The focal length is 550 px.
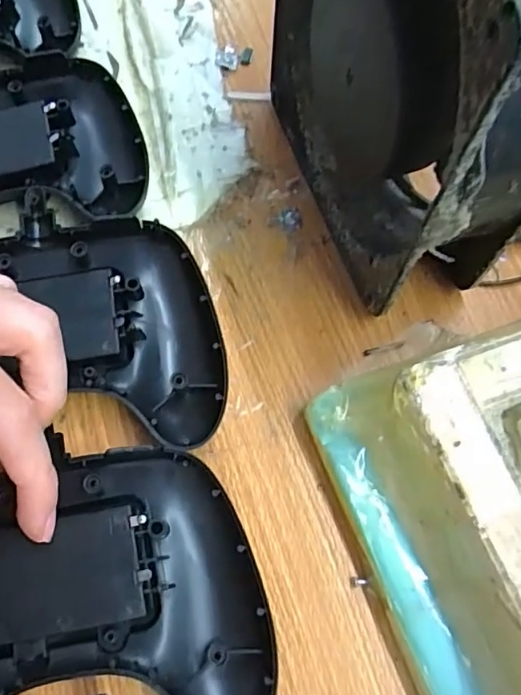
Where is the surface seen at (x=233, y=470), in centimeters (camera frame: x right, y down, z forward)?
(-1.2, 4.5, 19.5)

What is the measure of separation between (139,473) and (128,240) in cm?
9.1

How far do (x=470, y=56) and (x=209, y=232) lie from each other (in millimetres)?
123

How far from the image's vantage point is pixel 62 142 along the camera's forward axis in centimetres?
23.0

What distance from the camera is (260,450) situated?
19.9 cm

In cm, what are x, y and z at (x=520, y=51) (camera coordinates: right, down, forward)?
(4.6, -5.4, 11.3)

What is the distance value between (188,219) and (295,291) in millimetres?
54

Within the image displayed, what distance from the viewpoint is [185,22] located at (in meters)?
0.275

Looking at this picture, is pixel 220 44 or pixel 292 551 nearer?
pixel 292 551

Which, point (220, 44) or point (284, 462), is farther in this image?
point (220, 44)

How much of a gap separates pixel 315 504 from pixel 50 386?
0.324ft

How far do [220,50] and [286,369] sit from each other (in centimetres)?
16.3

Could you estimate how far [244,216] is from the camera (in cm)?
23.7

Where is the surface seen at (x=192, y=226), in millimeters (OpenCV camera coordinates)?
(-31, -49, 230)

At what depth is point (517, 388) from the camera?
16.9 centimetres

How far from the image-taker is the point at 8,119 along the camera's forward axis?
235mm

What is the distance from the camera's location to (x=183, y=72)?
0.262 metres

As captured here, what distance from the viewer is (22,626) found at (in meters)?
0.159

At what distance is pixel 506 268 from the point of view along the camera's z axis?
23.3cm

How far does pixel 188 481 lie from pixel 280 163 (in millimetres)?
145
